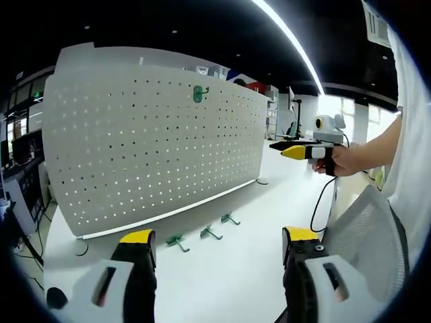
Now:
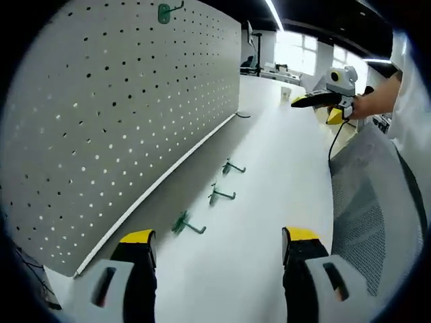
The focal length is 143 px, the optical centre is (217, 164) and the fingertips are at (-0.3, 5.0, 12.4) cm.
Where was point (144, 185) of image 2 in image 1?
[153, 213]
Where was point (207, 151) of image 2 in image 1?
[217, 204]
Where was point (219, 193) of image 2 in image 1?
[211, 233]
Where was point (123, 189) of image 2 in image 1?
[137, 208]
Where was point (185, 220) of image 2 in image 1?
[178, 240]
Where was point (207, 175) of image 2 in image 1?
[207, 220]
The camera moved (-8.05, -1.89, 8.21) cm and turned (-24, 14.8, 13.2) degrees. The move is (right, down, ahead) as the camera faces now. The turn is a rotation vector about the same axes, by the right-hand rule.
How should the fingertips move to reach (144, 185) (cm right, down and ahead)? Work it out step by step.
In image 1: (153, 213)
Lens distortion: too large to triangulate
Depth ≈ 23.8 cm
Right of the camera ≈ -13.6 cm
Down from the camera ≈ 3.8 cm
From the fingertips = (right, down, depth) − fingertips = (-13.6, 3.8, 23.8) − (-0.3, 5.0, 12.4) = (-13.3, -1.2, 11.4) cm
Between the fingers? no
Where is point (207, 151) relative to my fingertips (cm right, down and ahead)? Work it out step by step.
In image 1: (217, 204)
Lens distortion: small
Corrected for the turn = (217, 204) rotated by (24, -14.8, -13.2) degrees = (182, 147)
Disparity in x = 182 − 207 = -25 px
Pixels from centre = 182 − 217 = -35 px
Depth = (focal length × move right − pixels from centre × move ahead) / disparity = (143 × (-8.05) − (-35) × 8.21) / (-25) = (-1151.15 − (-287.35)) / (-25) = -863.8 / (-25) = 34.6 cm
Right of the camera ≈ -2.5 cm
Down from the camera ≈ -3.3 cm
From the fingertips = (right, down, depth) − fingertips = (-2.5, -3.3, 34.6) − (-0.3, 5.0, 12.4) = (-2.2, -8.3, 22.2) cm
Between the fingers? no
